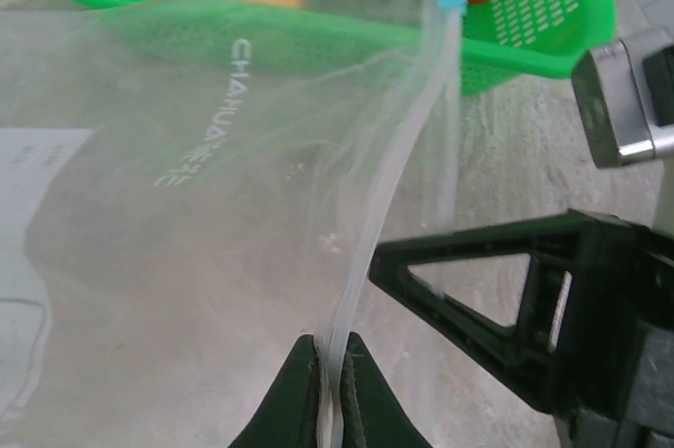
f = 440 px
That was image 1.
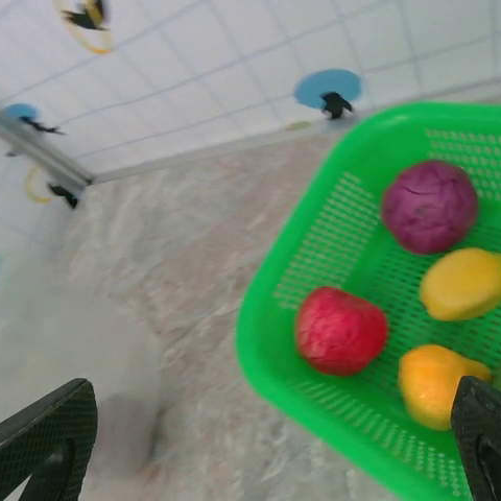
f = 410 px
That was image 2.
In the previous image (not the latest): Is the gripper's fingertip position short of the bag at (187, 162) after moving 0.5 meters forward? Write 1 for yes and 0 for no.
0
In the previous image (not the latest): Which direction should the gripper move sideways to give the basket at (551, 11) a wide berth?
Left
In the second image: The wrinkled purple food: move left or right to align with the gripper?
Left
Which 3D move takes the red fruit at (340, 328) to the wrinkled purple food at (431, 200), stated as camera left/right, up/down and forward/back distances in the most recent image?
0.074 meters right / 0.098 meters up / 0.011 meters forward
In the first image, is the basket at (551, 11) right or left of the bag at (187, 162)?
Right
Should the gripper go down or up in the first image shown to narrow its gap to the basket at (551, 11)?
Up
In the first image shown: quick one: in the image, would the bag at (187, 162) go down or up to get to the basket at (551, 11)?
Up
